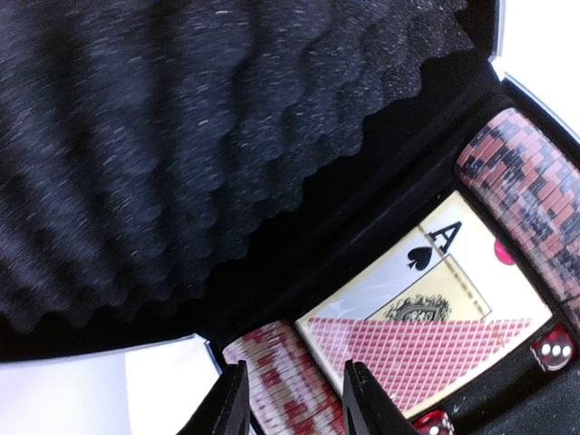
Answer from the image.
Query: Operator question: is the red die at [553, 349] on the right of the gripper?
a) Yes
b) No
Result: a)
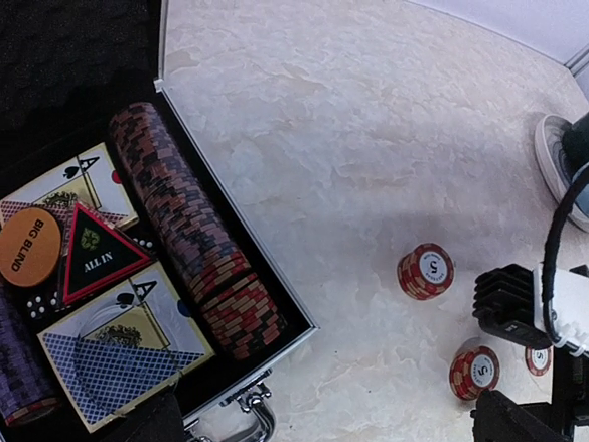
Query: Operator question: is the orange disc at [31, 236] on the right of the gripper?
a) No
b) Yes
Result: a)
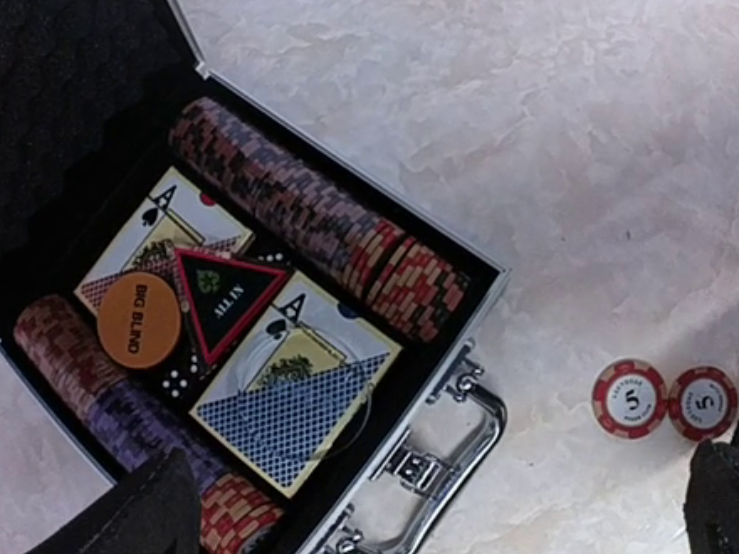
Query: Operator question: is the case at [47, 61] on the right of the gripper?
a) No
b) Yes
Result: a)
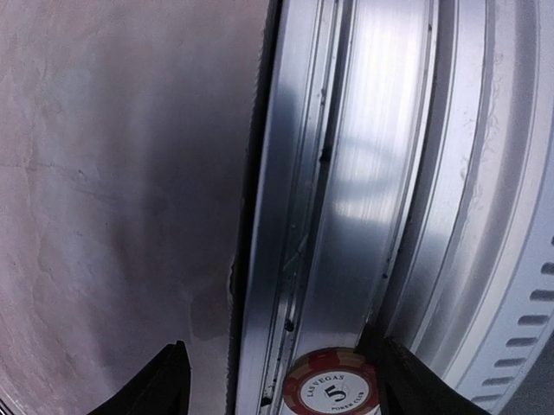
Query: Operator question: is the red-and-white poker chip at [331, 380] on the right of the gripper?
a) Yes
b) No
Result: a)
